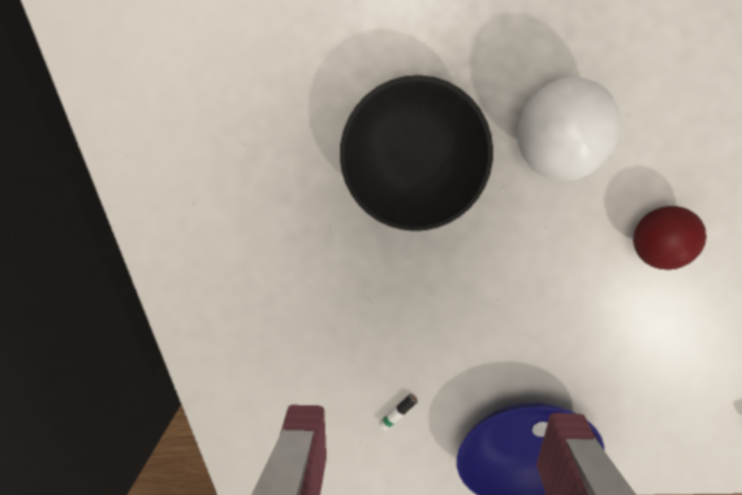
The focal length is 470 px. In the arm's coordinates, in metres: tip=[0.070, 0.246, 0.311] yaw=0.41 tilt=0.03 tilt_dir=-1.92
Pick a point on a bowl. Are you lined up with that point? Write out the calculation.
Bowl: pixel (415, 153)
Going straight down, the gripper lands at: (419, 149)
Gap right in the picture ≈ -0.001 m
Gap up in the picture ≈ -0.003 m
Picture right, in the arm's axes = (cos(yaw), sin(yaw)) = (cos(0.41), sin(0.41)) = (0.917, 0.399)
Picture up, in the arm's axes = (-sin(yaw), cos(yaw)) = (-0.399, 0.917)
Move = gap right × picture right + gap up × picture up = -0.001 × (0.917, 0.399) + (-0.003) × (-0.399, 0.917) = (0.000, -0.003) m
Target = tip + move = (0.070, 0.246) + (0.000, -0.003) = (0.070, 0.243) m
Length of the move = √(0.000² + (-0.003)²) = 0.003 m
Lined up (within 0.02 m)? 0.003 < 0.02, so yes
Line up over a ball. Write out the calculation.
Ball: pixel (569, 128)
Going straight down, the gripper lands at: (419, 149)
Gap right in the picture ≈ 0.078 m
Gap up in the picture ≈ 0.026 m
Picture right, in the arm's axes = (cos(yaw), sin(yaw)) = (cos(0.41), sin(0.41)) = (0.917, 0.399)
Picture up, in the arm's axes = (-sin(yaw), cos(yaw)) = (-0.399, 0.917)
Move = gap right × picture right + gap up × picture up = 0.078 × (0.917, 0.399) + 0.026 × (-0.399, 0.917) = (0.061, 0.055) m
Target = tip + move = (0.070, 0.246) + (0.061, 0.055) = (0.131, 0.301) m
Length of the move = √(0.061² + 0.055²) = 0.082 m
Lined up before moving (within 0.02 m)? 0.082 ≥ 0.02, so no
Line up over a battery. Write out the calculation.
Battery: pixel (398, 412)
Going straight down, the gripper lands at: (419, 149)
Gap right in the picture ≈ -0.003 m
Gap up in the picture ≈ -0.228 m
Picture right, in the arm's axes = (cos(yaw), sin(yaw)) = (cos(0.41), sin(0.41)) = (0.917, 0.399)
Picture up, in the arm's axes = (-sin(yaw), cos(yaw)) = (-0.399, 0.917)
Move = gap right × picture right + gap up × picture up = -0.003 × (0.917, 0.399) + (-0.228) × (-0.399, 0.917) = (0.088, -0.210) m
Target = tip + move = (0.070, 0.246) + (0.088, -0.210) = (0.158, 0.036) m
Length of the move = √(0.088² + (-0.210)²) = 0.228 m
Lined up before moving (within 0.02 m)? 0.228 ≥ 0.02, so no
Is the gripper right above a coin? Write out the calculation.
Coin: pixel (539, 427)
Going straight down, the gripper lands at: (419, 149)
Gap right in the picture ≈ 0.126 m
Gap up in the picture ≈ -0.242 m
Picture right, in the arm's axes = (cos(yaw), sin(yaw)) = (cos(0.41), sin(0.41)) = (0.917, 0.399)
Picture up, in the arm's axes = (-sin(yaw), cos(yaw)) = (-0.399, 0.917)
Move = gap right × picture right + gap up × picture up = 0.126 × (0.917, 0.399) + (-0.242) × (-0.399, 0.917) = (0.212, -0.172) m
Target = tip + move = (0.070, 0.246) + (0.212, -0.172) = (0.282, 0.074) m
Length of the move = √(0.212² + (-0.172)²) = 0.273 m
Lined up (within 0.02 m)? 0.273 ≥ 0.02, so no
